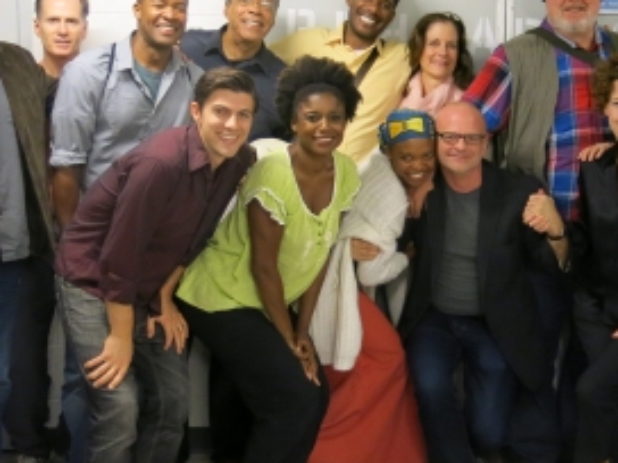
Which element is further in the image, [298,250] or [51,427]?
[51,427]

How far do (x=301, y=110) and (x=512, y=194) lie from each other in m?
0.82

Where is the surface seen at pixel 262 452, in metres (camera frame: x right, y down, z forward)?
(-0.14, 0.68, 3.49)

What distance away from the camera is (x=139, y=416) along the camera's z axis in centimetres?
336

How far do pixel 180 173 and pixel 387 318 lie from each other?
118 cm

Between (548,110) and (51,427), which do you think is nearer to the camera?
(548,110)

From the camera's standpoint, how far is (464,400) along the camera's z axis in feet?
13.1

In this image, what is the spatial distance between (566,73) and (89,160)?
163cm

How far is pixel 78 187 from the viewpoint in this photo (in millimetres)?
3734

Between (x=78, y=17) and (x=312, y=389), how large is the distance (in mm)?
1640

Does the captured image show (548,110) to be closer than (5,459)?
Yes

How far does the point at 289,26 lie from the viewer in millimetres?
4419

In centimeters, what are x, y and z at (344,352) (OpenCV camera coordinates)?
(12, 40, 368)

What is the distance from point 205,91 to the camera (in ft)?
10.0

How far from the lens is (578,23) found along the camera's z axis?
3.74m

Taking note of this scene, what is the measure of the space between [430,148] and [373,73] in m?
0.52

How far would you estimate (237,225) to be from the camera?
11.0 feet

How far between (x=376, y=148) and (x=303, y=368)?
921 mm

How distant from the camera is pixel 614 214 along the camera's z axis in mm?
3407

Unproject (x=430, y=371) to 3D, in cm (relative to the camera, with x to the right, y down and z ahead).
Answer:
(41, 47, 376)

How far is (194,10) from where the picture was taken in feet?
14.6
